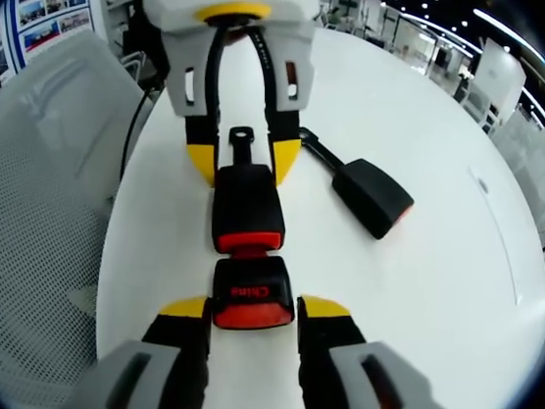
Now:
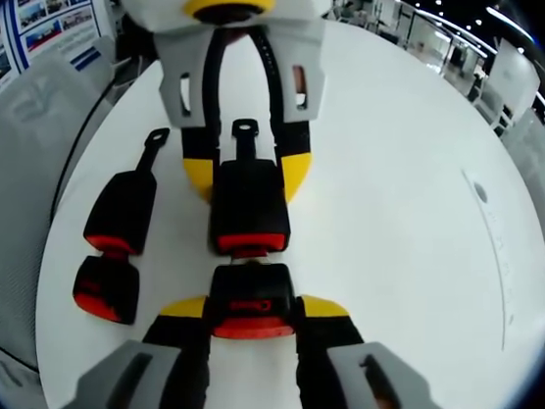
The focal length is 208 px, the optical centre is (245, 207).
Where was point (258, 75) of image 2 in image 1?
hidden
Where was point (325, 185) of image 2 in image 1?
hidden
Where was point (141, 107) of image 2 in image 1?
hidden
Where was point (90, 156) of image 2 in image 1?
[146, 149]
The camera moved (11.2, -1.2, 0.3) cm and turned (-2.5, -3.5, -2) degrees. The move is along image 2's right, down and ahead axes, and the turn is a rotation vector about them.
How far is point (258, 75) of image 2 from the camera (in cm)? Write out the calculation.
Same point in image 1: hidden, so can't triangulate
Depth ~ 30.5 cm
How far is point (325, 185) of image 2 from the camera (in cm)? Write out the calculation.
Same point in image 1: hidden, so can't triangulate
Depth ~ 17.7 cm
